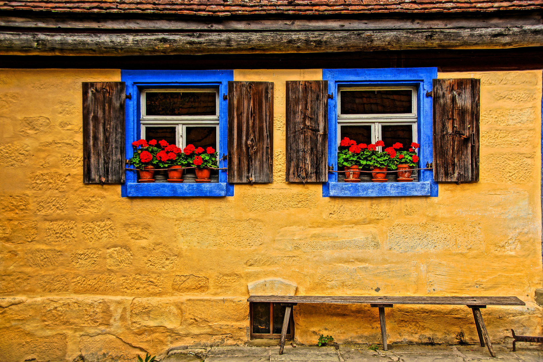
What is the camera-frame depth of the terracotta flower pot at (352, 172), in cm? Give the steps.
Edge pixels: (352, 165), (352, 182)
Real size parallel to the image plane ~ 18.1 cm
Apparent size = 182 - 165 = 17 px
Focal length ~ 310 px
Depth = focal length * real size / apparent size = 310 * 18.1 / 17 = 330.1 cm
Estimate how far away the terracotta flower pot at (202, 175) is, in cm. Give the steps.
Edge pixels: (194, 180), (211, 180)
Real size parallel to the image plane ~ 16.8 cm
Apparent size = 211 - 194 = 17 px
Depth = focal length * real size / apparent size = 310 * 16.8 / 17 = 306.4 cm
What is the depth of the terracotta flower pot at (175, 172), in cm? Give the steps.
Edge pixels: (175, 165), (175, 182)
Real size parallel to the image plane ~ 18.3 cm
Apparent size = 182 - 165 = 17 px
Depth = focal length * real size / apparent size = 310 * 18.3 / 17 = 333.7 cm
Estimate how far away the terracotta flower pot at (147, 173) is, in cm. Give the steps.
Edge pixels: (146, 166), (146, 182)
Real size parallel to the image plane ~ 17.3 cm
Apparent size = 182 - 166 = 16 px
Depth = focal length * real size / apparent size = 310 * 17.3 / 16 = 335.2 cm
